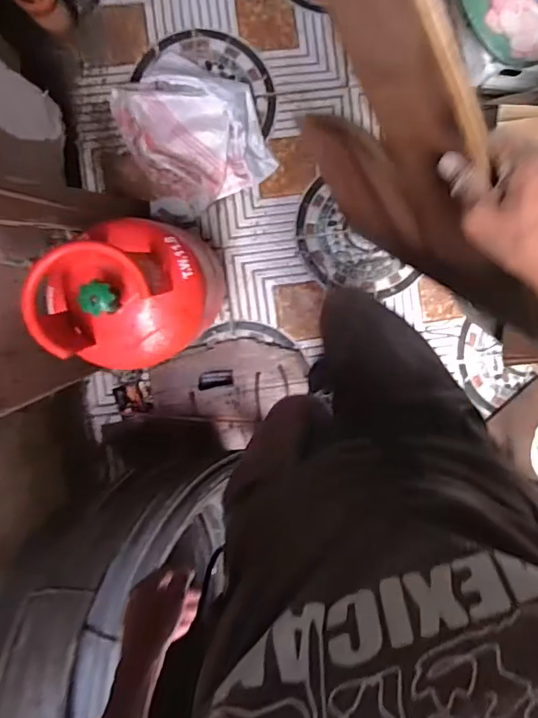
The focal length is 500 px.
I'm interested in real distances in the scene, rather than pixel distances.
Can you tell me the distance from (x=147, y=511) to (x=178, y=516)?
5.7cm

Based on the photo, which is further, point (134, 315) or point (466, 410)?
point (134, 315)

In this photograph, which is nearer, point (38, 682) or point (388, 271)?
point (38, 682)

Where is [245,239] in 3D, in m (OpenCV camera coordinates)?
(-0.049, -0.334, 1.316)

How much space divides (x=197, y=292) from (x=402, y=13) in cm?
75.7

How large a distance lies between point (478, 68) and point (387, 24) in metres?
0.594

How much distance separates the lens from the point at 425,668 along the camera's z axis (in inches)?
12.34

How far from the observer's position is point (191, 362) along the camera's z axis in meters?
1.370

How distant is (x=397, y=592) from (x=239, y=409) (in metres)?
1.031

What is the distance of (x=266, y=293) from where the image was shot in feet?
4.434

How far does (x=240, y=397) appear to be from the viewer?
1.370 metres

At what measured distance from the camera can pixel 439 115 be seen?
0.340 meters

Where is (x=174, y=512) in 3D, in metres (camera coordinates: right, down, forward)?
(-0.156, 0.258, 1.046)

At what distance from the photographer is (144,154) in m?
1.209

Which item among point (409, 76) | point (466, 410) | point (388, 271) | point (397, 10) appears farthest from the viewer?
point (388, 271)

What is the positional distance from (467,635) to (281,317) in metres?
1.085

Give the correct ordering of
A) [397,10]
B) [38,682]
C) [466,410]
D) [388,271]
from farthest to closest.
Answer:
[388,271]
[38,682]
[466,410]
[397,10]

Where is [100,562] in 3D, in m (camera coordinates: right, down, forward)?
(-0.264, 0.316, 0.993)

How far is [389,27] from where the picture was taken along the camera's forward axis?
0.319 metres

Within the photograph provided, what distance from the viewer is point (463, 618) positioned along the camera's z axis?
1.079 feet

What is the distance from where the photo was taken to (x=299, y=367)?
1374 millimetres

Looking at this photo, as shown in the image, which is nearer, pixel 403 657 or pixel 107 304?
pixel 403 657

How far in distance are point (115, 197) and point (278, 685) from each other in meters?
1.288
